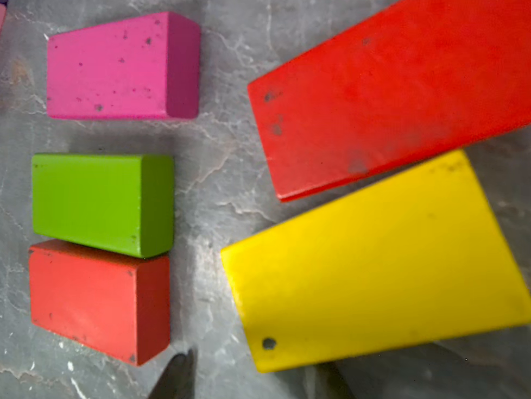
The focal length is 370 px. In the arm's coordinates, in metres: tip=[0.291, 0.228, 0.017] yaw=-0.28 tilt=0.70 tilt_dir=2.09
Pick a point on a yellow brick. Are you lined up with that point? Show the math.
Yellow brick: pixel (377, 260)
Where the gripper would land if it went straight down: (252, 370)
Gap right in the picture ≈ 0.032 m
Gap up in the picture ≈ 0.032 m
Picture right, in the arm's axes = (cos(yaw), sin(yaw)) = (cos(-0.28), sin(-0.28)) = (0.961, -0.276)
Picture up, in the arm's axes = (-sin(yaw), cos(yaw)) = (0.276, 0.961)
Move = gap right × picture right + gap up × picture up = 0.032 × (0.961, -0.276) + 0.032 × (0.276, 0.961) = (0.040, 0.022) m
Goal = tip + move = (0.291, 0.228) + (0.040, 0.022) = (0.331, 0.250) m
Distance to move = √(0.040² + 0.022²) = 0.046 m
Lined up (within 0.02 m)? 0.046 ≥ 0.02, so no
